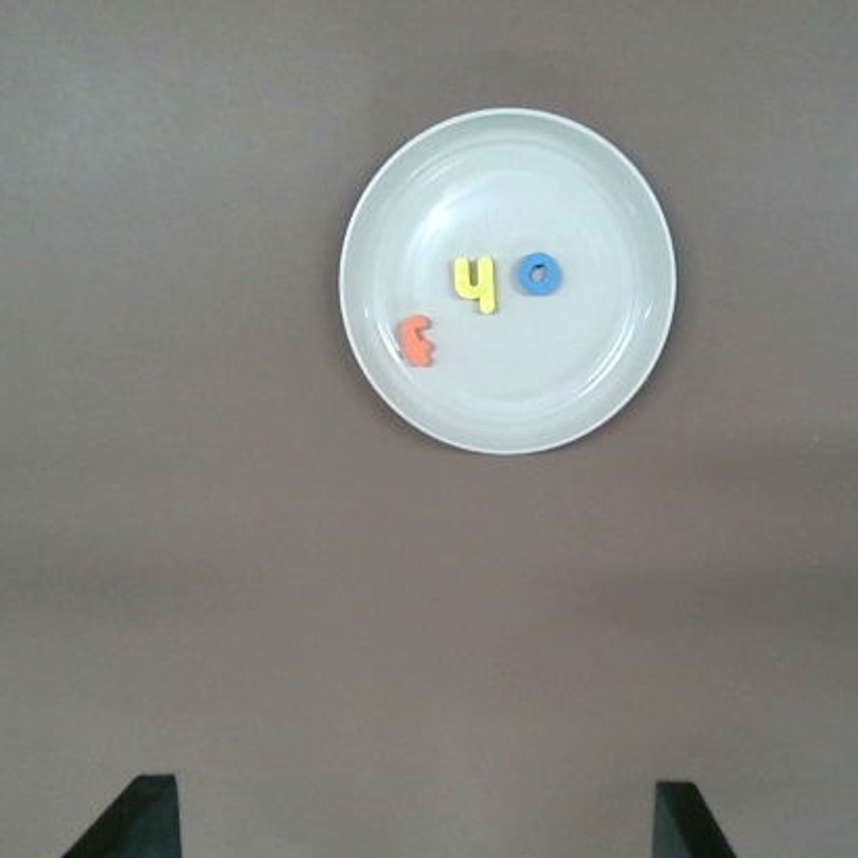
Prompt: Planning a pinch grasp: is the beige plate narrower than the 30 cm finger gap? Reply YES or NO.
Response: YES

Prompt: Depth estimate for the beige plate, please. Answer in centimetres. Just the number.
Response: 50.6

